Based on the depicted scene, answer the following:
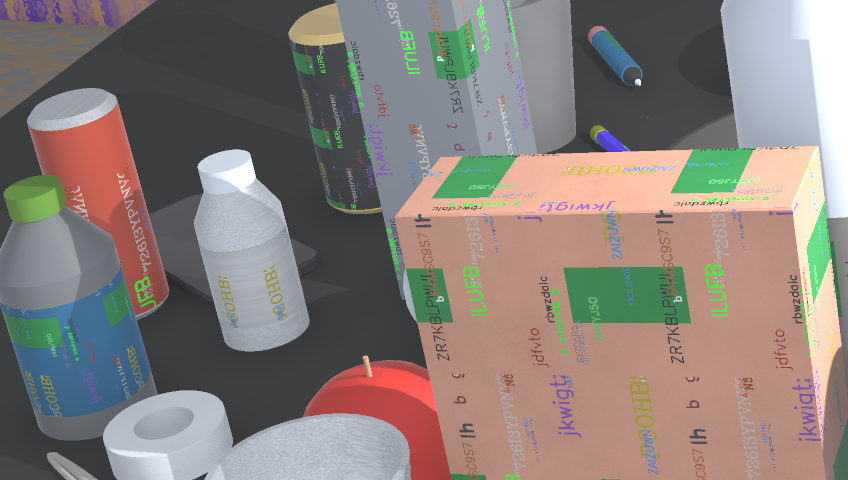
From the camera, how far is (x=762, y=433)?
0.80m

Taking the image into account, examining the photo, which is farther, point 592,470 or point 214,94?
point 214,94

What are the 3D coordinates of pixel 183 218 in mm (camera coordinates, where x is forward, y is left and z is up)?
(1310, 155, 14)

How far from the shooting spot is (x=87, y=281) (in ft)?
3.46

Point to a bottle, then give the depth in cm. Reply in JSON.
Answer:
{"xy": [69, 314], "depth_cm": 105.7}

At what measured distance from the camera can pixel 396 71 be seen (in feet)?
3.58

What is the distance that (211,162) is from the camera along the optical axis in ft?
3.68

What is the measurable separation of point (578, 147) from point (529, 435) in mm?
502

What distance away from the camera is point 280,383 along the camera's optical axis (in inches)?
43.44

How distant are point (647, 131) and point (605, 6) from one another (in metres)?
0.25

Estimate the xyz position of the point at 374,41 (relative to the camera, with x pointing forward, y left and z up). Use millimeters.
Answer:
(1089, 27, 107)

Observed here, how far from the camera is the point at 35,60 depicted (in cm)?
471.3

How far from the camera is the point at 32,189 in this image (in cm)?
105.8

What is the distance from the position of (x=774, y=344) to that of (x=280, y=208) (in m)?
0.42

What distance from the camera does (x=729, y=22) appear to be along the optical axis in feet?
2.65

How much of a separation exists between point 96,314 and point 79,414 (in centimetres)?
5.8

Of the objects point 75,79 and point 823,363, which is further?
point 75,79

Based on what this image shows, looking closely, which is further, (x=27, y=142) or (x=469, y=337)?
(x=27, y=142)
